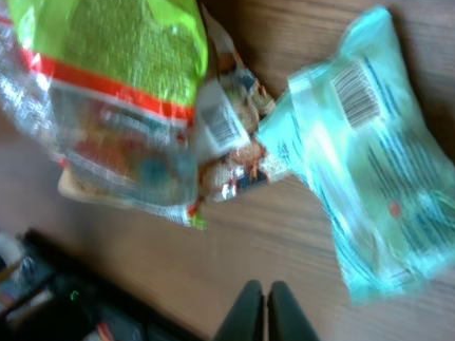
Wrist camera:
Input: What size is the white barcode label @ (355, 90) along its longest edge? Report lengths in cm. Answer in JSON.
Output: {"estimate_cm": 2.3}
